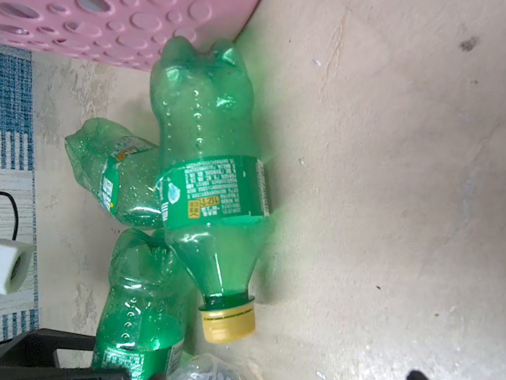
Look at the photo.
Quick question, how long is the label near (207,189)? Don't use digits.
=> Six centimetres
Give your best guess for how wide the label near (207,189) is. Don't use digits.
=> Three centimetres
